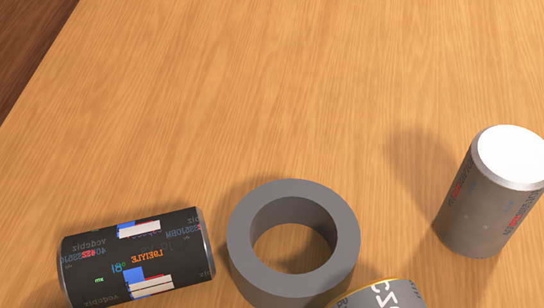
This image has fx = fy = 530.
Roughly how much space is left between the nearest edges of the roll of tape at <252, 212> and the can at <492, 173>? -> 8.5 cm
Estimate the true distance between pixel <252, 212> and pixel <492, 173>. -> 20.0 cm
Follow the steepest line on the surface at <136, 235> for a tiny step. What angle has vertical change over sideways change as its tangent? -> 7 deg
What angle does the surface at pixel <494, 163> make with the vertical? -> 90 deg
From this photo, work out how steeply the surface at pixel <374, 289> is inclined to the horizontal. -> 3 deg
